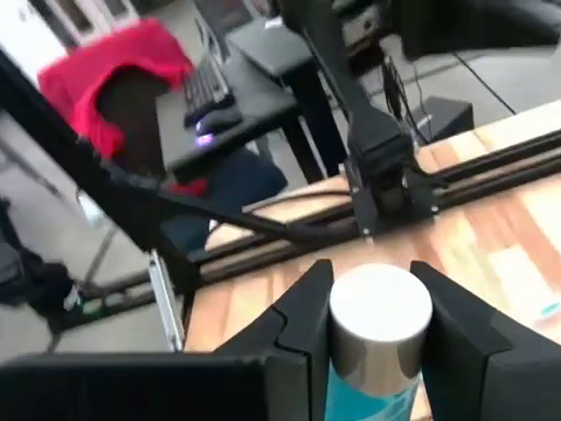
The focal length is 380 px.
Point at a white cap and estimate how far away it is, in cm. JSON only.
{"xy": [381, 306], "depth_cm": 8.2}
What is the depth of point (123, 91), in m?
1.327
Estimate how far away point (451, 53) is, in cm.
20.7
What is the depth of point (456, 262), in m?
0.508
